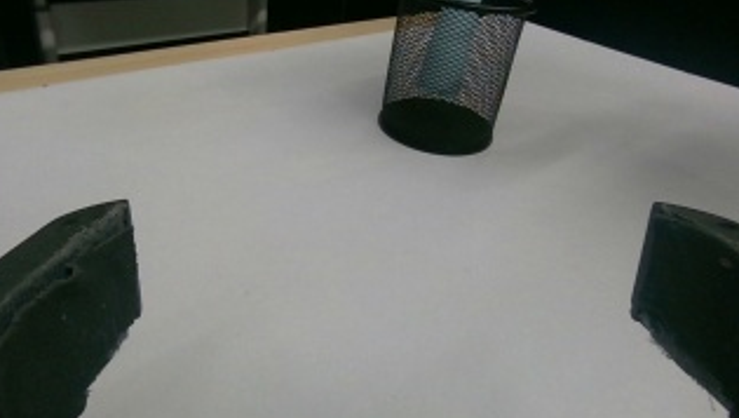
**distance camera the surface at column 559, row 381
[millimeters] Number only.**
207

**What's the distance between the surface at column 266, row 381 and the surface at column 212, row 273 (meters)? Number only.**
0.060

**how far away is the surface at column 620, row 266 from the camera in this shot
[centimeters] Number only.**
27.6

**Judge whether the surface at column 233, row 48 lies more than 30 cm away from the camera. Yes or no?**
Yes

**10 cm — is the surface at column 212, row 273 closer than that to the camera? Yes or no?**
No

